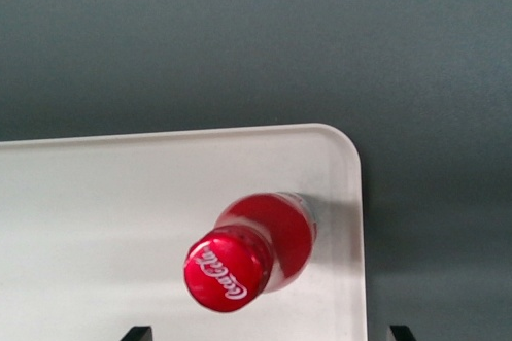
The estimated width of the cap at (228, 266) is 0.035 m.
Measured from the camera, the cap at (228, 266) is 0.150 m away.
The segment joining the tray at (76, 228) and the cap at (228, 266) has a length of 0.228 m.
